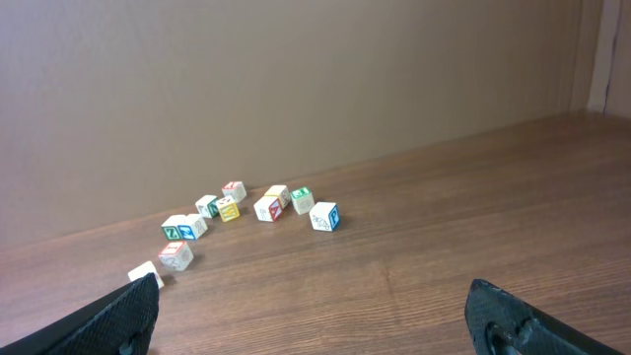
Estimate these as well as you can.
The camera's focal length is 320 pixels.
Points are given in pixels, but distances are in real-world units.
The distance from the spot at pixel (133, 34) to the spot at pixel (212, 71) is 14cm.
The distance from the spot at pixel (131, 83) to the spot at pixel (472, 48) is 60cm.
The distance from the spot at pixel (287, 189) to the spot at pixel (628, 90) is 60cm.
The depth of the spot at pixel (220, 257) is 46cm.
